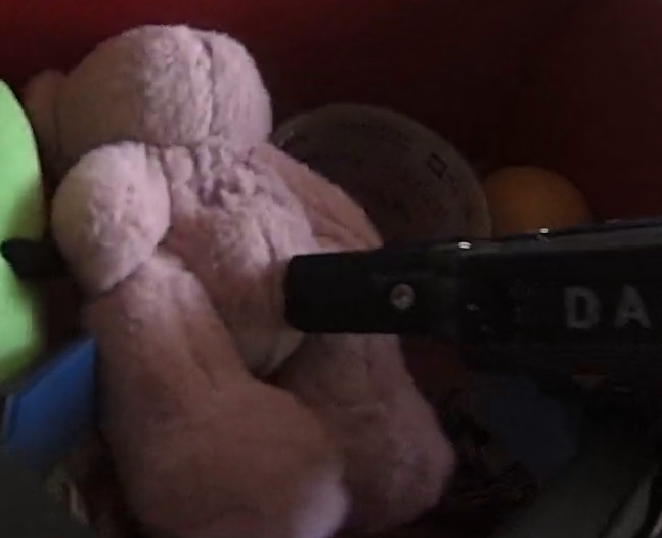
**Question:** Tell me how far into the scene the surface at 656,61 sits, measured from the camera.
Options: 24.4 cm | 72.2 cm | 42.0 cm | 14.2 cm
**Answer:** 24.4 cm

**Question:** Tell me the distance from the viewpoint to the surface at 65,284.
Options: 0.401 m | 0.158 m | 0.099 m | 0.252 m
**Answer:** 0.158 m

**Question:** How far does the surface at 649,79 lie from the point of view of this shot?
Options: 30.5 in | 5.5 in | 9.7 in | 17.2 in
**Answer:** 9.7 in

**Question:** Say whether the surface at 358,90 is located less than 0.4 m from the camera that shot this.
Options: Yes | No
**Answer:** Yes

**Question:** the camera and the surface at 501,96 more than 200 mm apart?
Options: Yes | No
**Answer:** Yes

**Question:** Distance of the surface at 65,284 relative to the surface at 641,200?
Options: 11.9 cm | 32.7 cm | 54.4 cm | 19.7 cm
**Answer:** 19.7 cm

